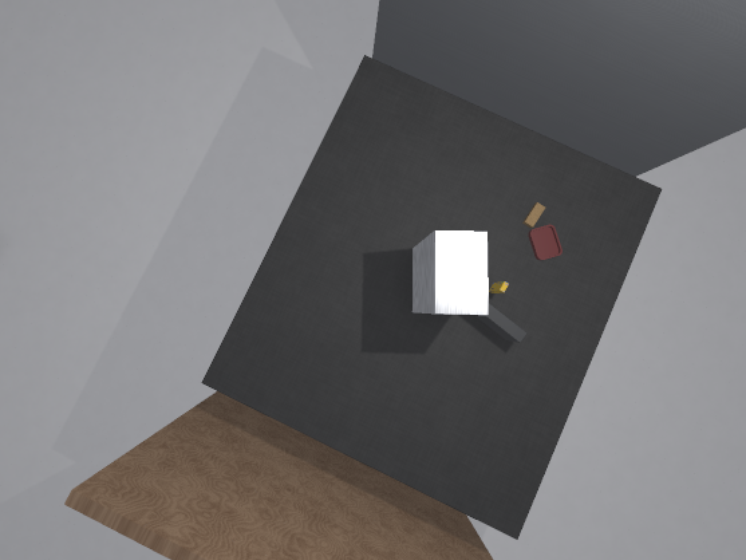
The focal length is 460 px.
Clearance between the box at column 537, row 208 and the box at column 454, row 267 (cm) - 17.1 cm
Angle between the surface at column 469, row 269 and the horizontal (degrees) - 0 deg
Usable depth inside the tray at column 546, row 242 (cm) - 0.9 cm
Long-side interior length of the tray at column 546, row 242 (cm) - 6.5 cm
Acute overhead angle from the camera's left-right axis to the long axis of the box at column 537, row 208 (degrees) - 56 deg
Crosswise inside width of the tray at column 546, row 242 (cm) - 5.0 cm
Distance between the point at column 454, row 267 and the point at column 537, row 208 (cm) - 37.5 cm
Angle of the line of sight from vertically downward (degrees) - 5 deg
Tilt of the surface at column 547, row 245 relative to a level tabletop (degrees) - 0 deg
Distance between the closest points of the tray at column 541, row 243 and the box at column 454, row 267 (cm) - 17.5 cm
